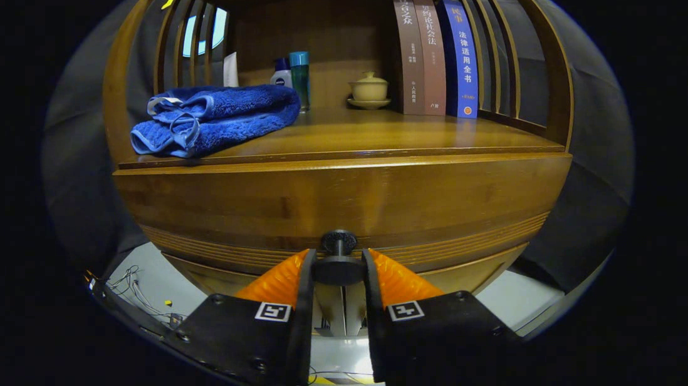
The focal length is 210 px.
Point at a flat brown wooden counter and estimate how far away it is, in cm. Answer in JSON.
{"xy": [386, 136], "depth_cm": 16.5}
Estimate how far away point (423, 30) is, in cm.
22.8
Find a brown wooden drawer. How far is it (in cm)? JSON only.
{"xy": [336, 201], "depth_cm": 12.7}
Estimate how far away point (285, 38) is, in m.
0.373
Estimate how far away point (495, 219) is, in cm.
13.5
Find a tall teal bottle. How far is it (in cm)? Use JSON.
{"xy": [299, 79], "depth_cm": 34.9}
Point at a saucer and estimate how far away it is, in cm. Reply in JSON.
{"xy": [370, 104], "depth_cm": 35.2}
